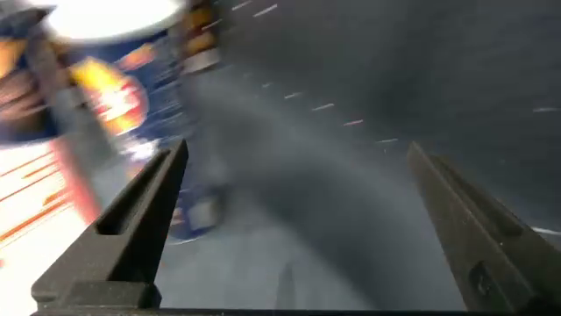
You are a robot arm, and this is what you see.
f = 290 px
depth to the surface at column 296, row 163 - 0.38 m
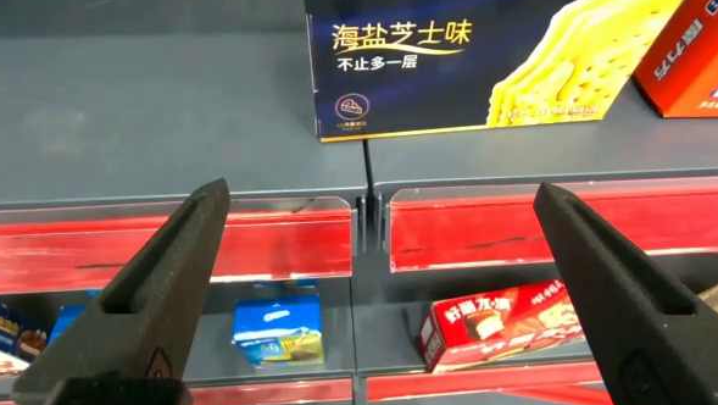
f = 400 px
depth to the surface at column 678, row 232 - 0.21 m
